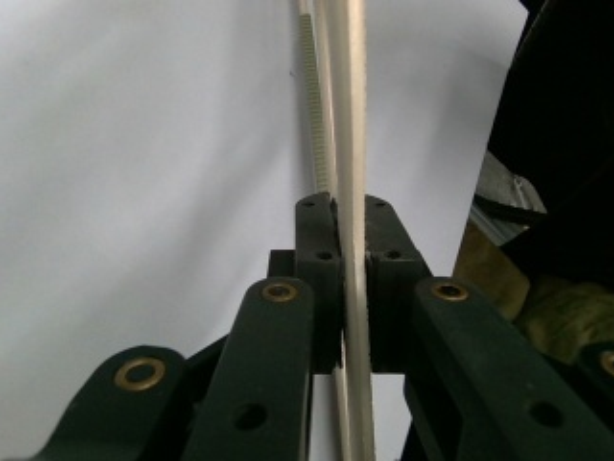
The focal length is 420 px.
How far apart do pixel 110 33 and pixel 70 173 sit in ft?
0.197

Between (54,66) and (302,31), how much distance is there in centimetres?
11.5

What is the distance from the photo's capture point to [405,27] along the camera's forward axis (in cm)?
26.4

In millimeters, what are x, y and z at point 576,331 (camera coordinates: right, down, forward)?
(182, 68, 277)

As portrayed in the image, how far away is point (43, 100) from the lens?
0.436 feet

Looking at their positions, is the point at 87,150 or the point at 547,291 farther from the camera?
the point at 547,291

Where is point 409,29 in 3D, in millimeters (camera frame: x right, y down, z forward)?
(66, -129, 266)

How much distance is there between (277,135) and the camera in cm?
17.9

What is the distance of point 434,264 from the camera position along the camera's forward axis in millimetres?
204

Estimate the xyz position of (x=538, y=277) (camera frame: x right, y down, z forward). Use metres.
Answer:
(0.206, 0.042, 0.365)

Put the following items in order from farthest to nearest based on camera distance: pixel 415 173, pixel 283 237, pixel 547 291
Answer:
pixel 547 291 > pixel 415 173 > pixel 283 237

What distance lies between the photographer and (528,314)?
12.48 inches

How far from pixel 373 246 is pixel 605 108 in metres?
0.366

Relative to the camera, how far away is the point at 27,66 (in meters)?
0.134

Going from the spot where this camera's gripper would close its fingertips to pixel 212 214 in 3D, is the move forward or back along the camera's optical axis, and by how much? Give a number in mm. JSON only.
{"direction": "forward", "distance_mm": 43}

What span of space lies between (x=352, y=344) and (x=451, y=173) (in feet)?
0.589

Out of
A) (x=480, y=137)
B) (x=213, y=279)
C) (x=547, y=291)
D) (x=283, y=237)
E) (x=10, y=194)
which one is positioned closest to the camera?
(x=10, y=194)

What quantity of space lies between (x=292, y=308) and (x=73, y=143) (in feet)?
0.340

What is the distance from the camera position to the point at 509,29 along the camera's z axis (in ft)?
1.157

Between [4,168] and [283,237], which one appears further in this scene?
[283,237]

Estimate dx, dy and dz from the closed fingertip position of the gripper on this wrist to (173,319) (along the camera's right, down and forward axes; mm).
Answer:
(-48, 33, 24)

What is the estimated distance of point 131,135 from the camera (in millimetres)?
145

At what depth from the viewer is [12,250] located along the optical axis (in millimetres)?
115

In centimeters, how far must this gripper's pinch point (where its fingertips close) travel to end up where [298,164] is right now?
7.7

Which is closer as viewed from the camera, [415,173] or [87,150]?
[87,150]

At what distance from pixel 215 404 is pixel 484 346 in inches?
1.53

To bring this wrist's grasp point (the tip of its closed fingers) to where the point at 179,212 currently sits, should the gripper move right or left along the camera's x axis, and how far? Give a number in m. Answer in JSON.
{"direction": "left", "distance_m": 0.050}
